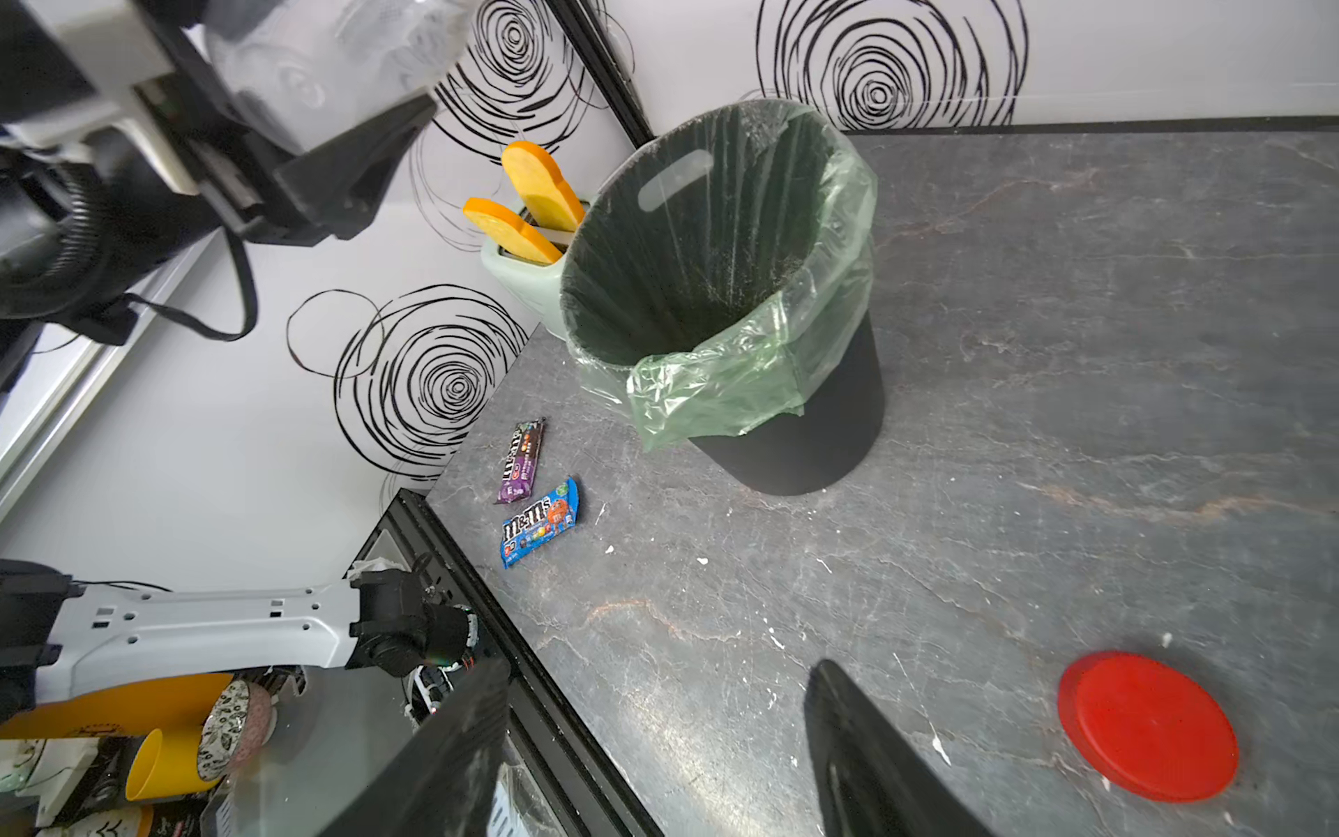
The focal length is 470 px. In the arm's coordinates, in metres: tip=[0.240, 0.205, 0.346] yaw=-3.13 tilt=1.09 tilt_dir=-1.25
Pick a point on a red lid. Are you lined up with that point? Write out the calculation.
Red lid: pixel (1146, 725)
Spot straight below the gripper: (888, 712)
Error right in the picture ≈ 0.136 m
Error up in the picture ≈ -0.006 m
Picture right, in the arm's axes = (cos(yaw), sin(yaw)) = (cos(-3.13), sin(-3.13)) = (-1.000, -0.012)
Picture up, in the arm's axes = (-sin(yaw), cos(yaw)) = (0.012, -1.000)
Move = error right · picture right + error up · picture up = 0.136 · (-1.000, -0.012) + (-0.006) · (0.012, -1.000) = (-0.136, 0.004) m
New position = tip + move = (0.240, 0.205) + (-0.136, 0.004) = (0.104, 0.209) m
Distance to move = √((-0.136)² + 0.004²) = 0.136 m
Lined up (within 0.02 m)? 0.136 ≥ 0.02, so no
